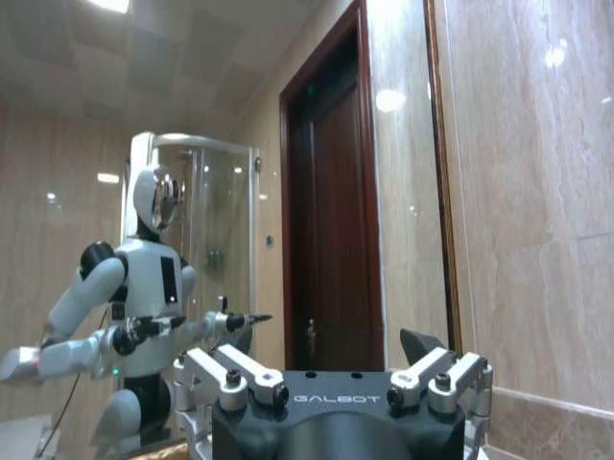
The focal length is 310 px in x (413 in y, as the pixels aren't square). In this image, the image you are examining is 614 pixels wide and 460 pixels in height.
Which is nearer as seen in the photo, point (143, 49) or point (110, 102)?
point (143, 49)

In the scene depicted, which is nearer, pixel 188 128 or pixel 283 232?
pixel 283 232

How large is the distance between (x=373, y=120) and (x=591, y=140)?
2.316 ft

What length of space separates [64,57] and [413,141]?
2192mm

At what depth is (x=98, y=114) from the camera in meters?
2.400

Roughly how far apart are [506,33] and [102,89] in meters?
2.433

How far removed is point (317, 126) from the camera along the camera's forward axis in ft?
5.627

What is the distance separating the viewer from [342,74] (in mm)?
1557

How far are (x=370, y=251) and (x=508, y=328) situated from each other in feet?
1.736

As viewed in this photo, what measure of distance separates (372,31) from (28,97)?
8.372ft

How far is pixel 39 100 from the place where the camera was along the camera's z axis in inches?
90.33

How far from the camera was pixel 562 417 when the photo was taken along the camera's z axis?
0.701 meters

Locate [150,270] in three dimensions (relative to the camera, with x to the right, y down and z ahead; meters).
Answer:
(-0.534, 0.093, 1.027)

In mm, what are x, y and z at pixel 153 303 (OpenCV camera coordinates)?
(-518, 172, 1013)

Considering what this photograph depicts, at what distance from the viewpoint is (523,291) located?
791mm

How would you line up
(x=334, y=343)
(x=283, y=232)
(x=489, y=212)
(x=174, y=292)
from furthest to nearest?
(x=283, y=232) → (x=334, y=343) → (x=174, y=292) → (x=489, y=212)

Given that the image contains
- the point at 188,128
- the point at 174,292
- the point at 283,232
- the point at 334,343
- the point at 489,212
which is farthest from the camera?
the point at 188,128

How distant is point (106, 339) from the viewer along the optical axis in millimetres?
842

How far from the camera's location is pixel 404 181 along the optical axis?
112.7 cm

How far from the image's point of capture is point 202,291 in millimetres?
2221

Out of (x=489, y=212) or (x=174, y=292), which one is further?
(x=174, y=292)

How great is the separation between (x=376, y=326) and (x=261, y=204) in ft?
3.571

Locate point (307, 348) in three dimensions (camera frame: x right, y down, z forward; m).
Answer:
(-0.024, 0.460, 1.662)
